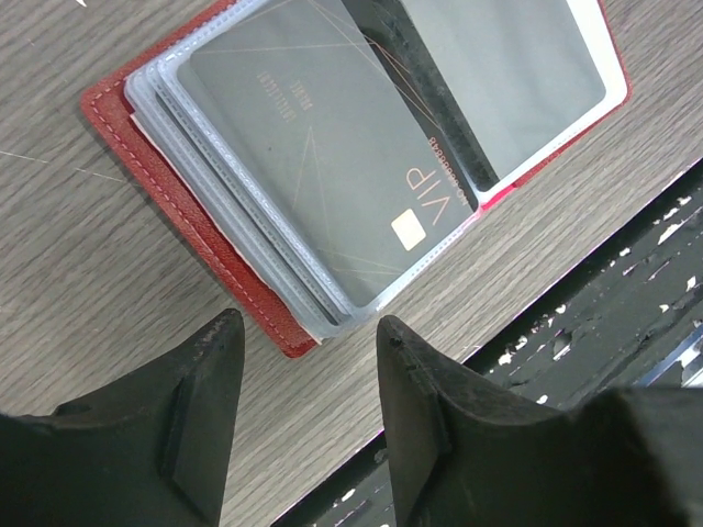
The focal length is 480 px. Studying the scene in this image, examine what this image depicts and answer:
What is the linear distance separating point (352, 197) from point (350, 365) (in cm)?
6.6

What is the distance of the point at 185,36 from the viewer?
0.389ft

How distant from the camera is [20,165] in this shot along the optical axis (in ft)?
0.415

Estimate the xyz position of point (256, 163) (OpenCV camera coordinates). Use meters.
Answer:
(-0.026, -0.027, 0.127)

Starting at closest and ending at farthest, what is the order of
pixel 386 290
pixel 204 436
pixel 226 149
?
1. pixel 204 436
2. pixel 226 149
3. pixel 386 290

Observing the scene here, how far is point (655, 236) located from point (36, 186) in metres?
0.230

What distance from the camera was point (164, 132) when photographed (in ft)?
0.401

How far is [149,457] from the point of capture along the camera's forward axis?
64 mm

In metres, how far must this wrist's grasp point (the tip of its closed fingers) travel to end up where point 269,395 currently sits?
0.037

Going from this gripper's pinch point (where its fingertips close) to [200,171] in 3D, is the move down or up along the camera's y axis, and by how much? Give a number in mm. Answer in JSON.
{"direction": "up", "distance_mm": 44}

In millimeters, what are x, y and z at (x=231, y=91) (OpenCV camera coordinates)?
(-32, -45, 122)

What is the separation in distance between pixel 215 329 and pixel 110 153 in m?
0.061

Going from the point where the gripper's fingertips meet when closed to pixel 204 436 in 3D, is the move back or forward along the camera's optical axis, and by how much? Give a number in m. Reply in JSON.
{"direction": "back", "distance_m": 0.053}

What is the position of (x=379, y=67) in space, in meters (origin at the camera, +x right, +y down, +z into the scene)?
(0.008, -0.056, 0.137)

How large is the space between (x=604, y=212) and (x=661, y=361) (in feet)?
0.259

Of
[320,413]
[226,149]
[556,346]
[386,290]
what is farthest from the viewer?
[556,346]

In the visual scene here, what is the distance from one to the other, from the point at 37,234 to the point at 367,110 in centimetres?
10.3

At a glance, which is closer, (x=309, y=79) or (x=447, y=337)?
(x=309, y=79)

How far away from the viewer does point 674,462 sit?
33mm

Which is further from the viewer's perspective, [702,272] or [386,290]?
[702,272]

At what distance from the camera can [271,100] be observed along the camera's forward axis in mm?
126

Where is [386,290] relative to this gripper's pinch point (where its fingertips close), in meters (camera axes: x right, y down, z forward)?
(0.024, -0.010, 0.000)

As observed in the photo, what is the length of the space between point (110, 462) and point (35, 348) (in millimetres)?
111

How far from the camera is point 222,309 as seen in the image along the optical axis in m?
0.154

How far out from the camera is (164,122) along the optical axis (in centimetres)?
12.1

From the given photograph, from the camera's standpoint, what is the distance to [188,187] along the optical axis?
13.4cm
